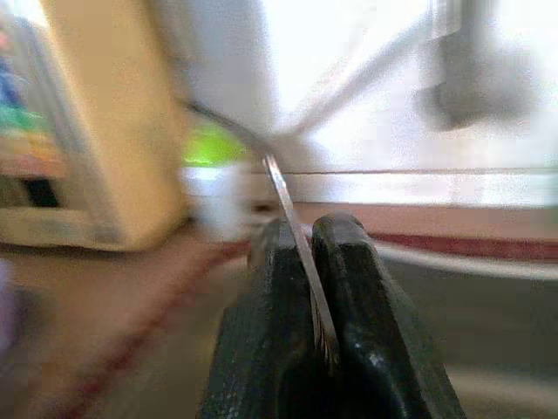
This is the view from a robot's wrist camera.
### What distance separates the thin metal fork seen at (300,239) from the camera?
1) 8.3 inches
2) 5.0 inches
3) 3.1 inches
3

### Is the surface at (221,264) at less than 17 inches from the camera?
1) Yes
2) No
1

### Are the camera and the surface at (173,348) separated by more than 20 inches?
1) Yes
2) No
2

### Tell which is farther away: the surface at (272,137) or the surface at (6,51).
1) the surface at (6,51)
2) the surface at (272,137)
2

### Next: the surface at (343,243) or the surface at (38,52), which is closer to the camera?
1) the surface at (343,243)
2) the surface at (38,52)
1

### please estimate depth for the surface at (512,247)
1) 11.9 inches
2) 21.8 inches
1

